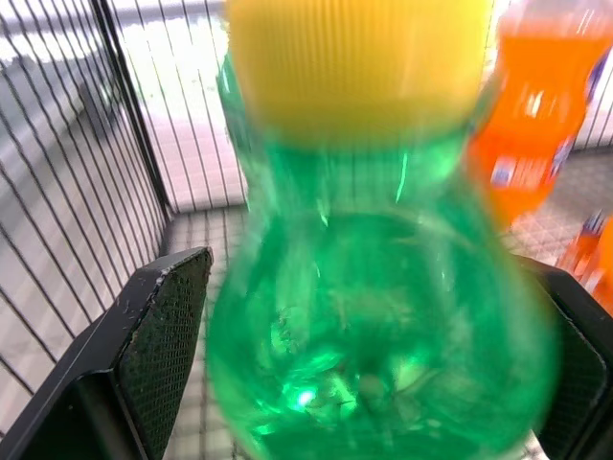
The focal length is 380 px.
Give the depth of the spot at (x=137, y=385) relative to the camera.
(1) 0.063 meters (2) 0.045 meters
(1)

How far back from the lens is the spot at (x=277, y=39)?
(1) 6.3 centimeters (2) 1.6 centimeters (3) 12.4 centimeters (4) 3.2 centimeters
(1)

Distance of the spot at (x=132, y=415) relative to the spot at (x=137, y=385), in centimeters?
0.5 centimeters

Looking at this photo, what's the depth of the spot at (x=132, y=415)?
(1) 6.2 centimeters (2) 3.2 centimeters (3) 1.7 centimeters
(1)

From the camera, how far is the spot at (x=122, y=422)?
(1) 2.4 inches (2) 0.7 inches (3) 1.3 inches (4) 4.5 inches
(1)

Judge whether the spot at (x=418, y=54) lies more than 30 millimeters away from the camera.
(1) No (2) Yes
(2)

